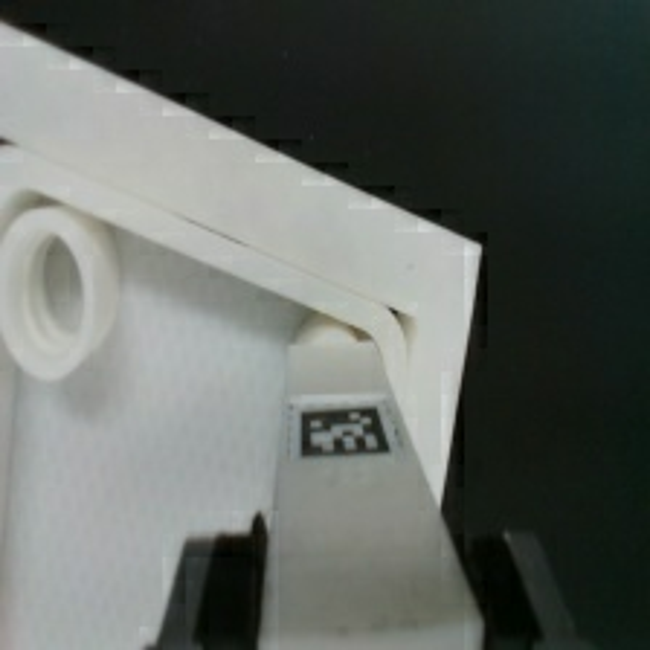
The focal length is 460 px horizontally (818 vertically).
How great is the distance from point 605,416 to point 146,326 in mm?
201

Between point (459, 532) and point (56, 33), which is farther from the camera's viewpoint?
point (459, 532)

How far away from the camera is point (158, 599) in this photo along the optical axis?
199mm

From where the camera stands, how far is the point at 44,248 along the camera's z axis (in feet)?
0.564

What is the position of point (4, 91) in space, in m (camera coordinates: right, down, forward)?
(-0.106, -0.042, 0.150)

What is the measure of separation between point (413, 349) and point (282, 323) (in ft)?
0.182

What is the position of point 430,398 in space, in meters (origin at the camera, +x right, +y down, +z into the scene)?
(0.038, 0.017, 0.171)

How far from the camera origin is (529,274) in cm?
19.9

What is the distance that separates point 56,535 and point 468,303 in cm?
17.6

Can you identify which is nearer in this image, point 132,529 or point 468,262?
point 468,262

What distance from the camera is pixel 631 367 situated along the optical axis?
20.7 cm

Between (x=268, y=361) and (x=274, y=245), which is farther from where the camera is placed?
(x=268, y=361)

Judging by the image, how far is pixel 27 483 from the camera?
18.9cm

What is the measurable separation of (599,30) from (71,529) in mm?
250

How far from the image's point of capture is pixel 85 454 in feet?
0.624

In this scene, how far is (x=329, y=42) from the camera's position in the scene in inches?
7.22

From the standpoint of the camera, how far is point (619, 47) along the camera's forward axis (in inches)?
7.60

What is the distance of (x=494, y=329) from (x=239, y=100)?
12.1 cm

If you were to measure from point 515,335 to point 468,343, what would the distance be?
21 mm

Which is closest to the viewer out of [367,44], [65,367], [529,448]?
[65,367]

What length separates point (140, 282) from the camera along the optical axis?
0.185 meters

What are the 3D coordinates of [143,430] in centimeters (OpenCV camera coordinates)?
(-7.7, 2.6, 19.1)

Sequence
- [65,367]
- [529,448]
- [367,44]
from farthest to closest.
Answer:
1. [529,448]
2. [367,44]
3. [65,367]
